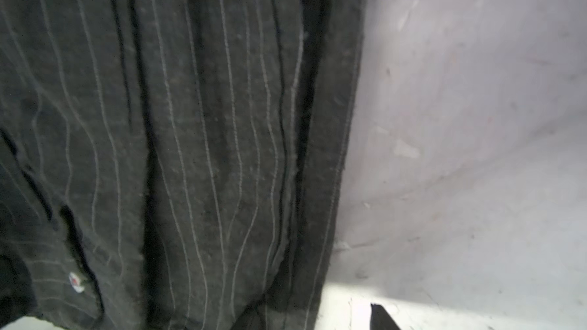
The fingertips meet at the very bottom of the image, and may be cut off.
The distance from the gripper fingertips to the cloth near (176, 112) is what? No need to be exact. Write numbers in words.

nine centimetres

